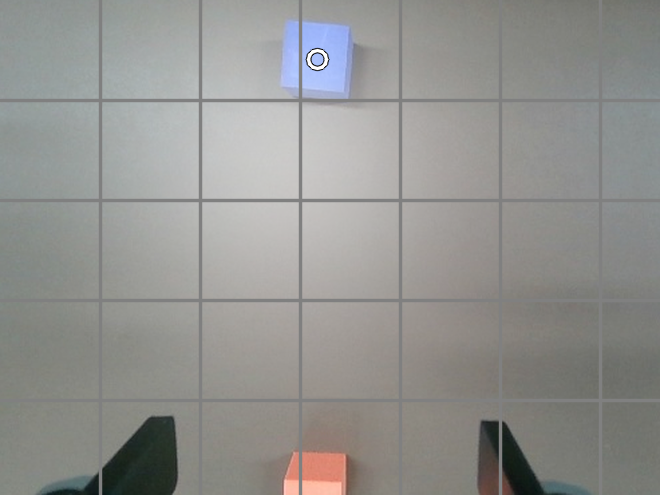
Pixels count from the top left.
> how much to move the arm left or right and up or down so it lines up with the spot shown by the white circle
left 3.0 centimeters, then up 18.9 centimeters
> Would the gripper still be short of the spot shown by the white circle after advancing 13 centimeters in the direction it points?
yep
